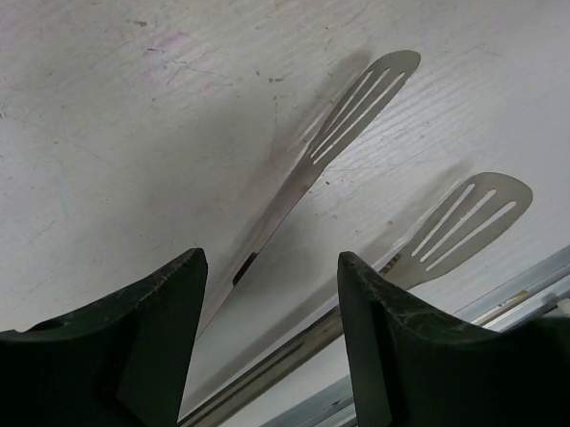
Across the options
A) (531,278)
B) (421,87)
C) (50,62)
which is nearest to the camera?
(50,62)

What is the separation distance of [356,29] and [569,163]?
130 mm

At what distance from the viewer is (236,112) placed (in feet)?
0.53

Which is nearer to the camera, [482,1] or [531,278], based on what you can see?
[482,1]

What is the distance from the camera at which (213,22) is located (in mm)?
151

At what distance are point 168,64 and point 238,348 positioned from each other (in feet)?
0.46

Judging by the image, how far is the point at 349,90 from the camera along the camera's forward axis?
0.17 meters

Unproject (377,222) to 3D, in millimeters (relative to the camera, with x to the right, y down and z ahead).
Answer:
(46, 5, 187)

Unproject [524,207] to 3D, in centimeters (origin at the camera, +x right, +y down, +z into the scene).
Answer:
(12.2, -0.3, 19.2)

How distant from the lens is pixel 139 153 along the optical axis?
16.2 centimetres

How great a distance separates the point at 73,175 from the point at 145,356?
0.10 metres

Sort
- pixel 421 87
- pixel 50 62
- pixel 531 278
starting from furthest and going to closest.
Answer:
1. pixel 531 278
2. pixel 421 87
3. pixel 50 62

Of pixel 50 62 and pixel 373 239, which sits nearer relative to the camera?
pixel 50 62

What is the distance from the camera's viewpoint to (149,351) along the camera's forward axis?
0.299 ft

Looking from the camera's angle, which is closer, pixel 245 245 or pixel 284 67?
pixel 284 67

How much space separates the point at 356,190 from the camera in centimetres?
18.0

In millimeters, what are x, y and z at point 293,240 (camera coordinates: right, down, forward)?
(4, 13, 183)

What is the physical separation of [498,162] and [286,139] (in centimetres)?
10.6

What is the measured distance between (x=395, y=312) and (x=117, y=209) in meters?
0.13

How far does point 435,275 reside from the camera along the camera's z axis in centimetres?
19.9

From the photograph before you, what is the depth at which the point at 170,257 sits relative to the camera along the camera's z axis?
17.8cm

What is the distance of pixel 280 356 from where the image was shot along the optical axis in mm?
193
